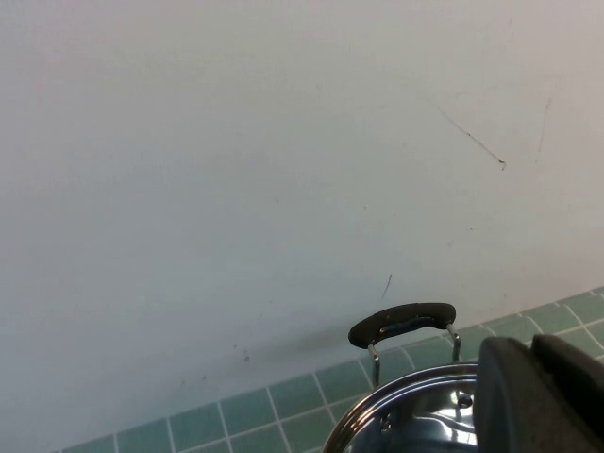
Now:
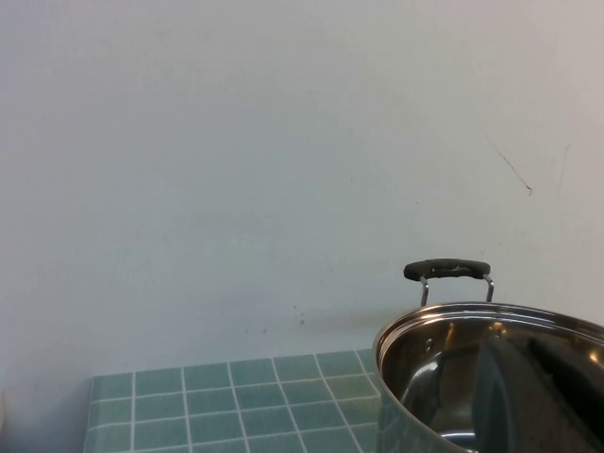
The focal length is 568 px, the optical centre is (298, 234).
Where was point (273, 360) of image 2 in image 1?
[219, 404]
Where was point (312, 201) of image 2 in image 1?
[230, 237]
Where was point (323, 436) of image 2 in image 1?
out of view
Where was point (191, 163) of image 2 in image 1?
[55, 230]
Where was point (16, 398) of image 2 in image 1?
out of view
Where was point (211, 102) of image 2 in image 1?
[60, 152]
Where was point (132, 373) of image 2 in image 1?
[58, 450]
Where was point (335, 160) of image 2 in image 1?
[249, 185]
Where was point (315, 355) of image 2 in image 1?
[268, 387]
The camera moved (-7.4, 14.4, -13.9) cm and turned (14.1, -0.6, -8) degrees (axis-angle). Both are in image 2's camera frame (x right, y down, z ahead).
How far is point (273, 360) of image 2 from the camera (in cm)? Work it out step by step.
Same point in image 1: (219, 404)
Lens distortion: small
With the camera's turn undone = (219, 404) rotated by (-14.1, 0.6, 8) degrees = (181, 557)
Shift in y = 557 - 360 = 197 px
Pixels from centre = 557 - 234 = 323 px
Depth = (focal length · move down - pixels from centre · move ahead) / shift = (568 · 14.4 - 323 · (-13.9)) / 197 = (8179.2 - (-4489.7)) / 197 = 12668.9 / 197 = 64.3 cm
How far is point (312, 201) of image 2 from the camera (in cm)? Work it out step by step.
Same point in image 1: (230, 237)
Lens distortion: small
With the camera's turn undone = (230, 237) rotated by (-14.1, 0.6, 8) degrees = (224, 370)
Shift in y = 370 - 201 = 169 px
Pixels from centre = 370 - 234 = 136 px
Depth = (focal length · move down - pixels from centre · move ahead) / shift = (568 · 14.4 - 136 · (-13.9)) / 169 = (8179.2 - (-1890.4)) / 169 = 10069.6 / 169 = 59.6 cm
